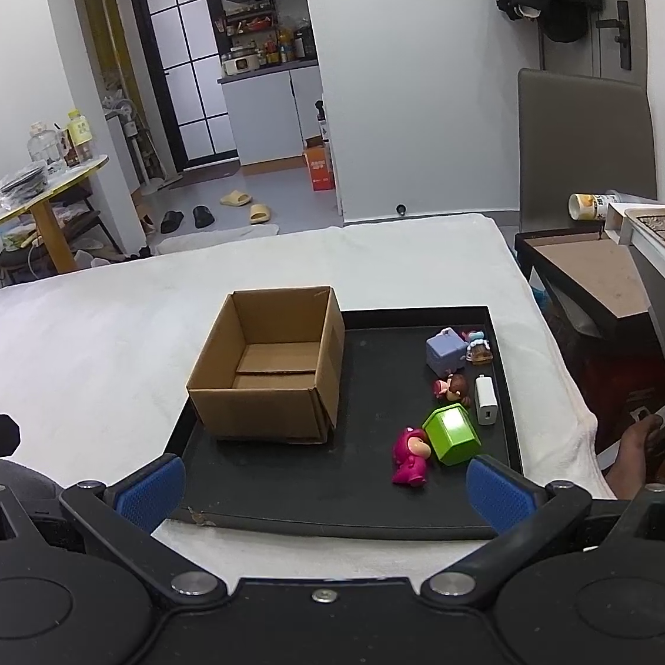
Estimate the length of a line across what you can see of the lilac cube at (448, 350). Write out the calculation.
Physical size ≈ 5.5 cm
Edges: (428, 363), (464, 341)
Apparent size = sqrt((464 - 428)^2 + (363 - 341)^2) = 42 px
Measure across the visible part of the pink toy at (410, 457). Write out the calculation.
Physical size ≈ 6.1 cm
Edges: (406, 484), (415, 429)
Apparent size = sqrt((415 - 406)^2 + (484 - 429)^2) = 56 px
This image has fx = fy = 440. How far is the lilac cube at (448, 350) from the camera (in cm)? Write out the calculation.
Depth = focal length * physical size / apparent size = 440 * 5.5 / 42 = 57.6 cm
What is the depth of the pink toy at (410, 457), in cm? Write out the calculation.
Depth = focal length * physical size / apparent size = 440 * 6.1 / 56 = 47.9 cm
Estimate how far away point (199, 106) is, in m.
3.014
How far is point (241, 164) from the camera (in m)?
2.896
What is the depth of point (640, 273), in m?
0.428
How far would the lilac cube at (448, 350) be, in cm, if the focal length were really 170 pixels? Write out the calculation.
Depth = focal length * physical size / apparent size = 170 * 5.5 / 42 = 22.3 cm
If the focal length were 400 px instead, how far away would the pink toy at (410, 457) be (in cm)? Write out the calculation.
Depth = focal length * physical size / apparent size = 400 * 6.1 / 56 = 43.6 cm
